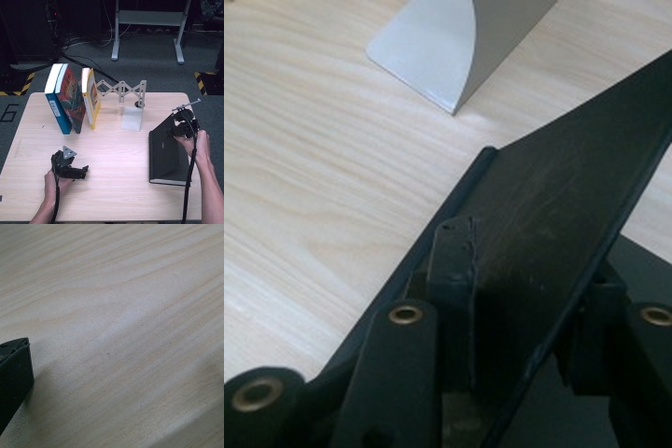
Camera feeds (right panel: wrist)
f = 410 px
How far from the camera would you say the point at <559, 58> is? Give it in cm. 25.9
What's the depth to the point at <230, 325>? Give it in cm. 24.2
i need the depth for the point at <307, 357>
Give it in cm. 23.1
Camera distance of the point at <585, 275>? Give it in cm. 7.1
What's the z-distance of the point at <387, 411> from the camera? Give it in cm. 5.2
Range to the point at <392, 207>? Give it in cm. 24.8
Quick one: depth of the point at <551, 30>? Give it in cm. 26.5
